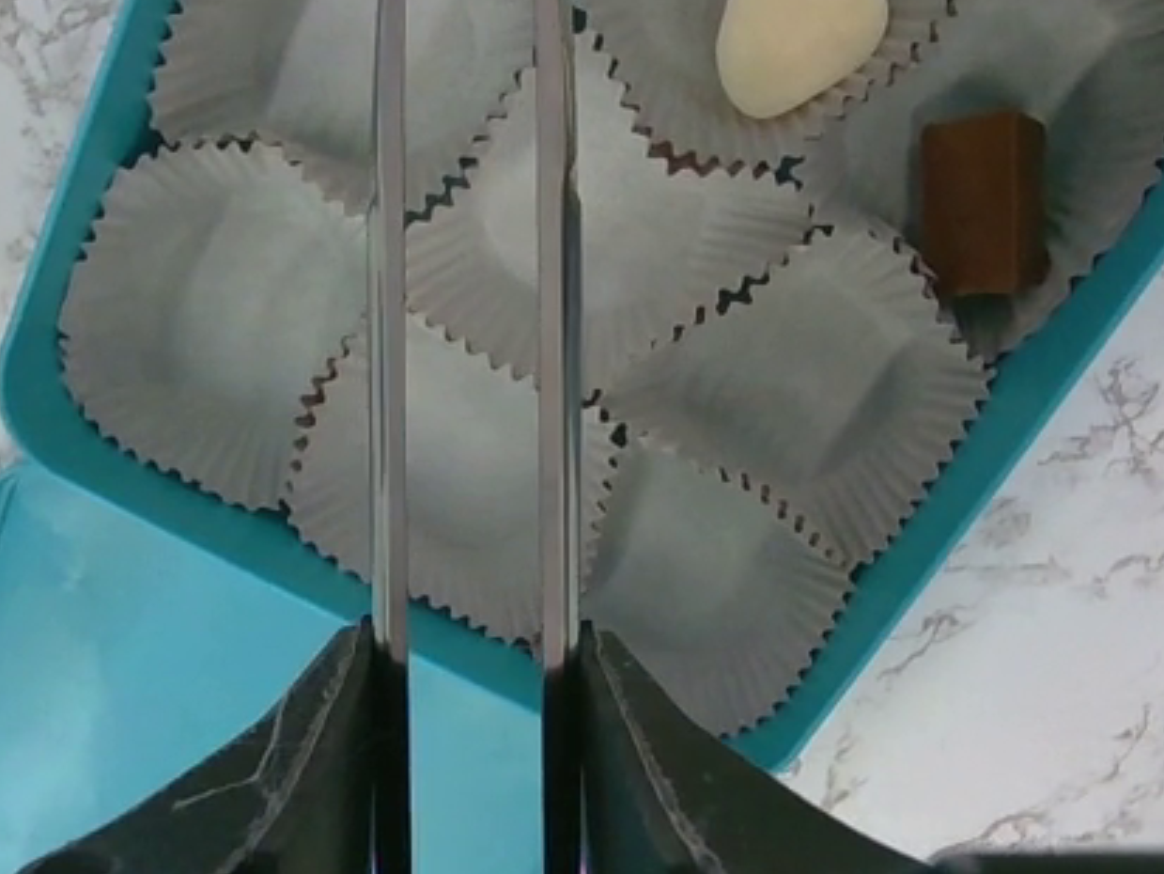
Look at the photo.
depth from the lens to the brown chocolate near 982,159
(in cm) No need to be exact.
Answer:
22cm
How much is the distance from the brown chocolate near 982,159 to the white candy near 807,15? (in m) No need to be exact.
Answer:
0.05m
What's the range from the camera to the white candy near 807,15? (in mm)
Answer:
216mm
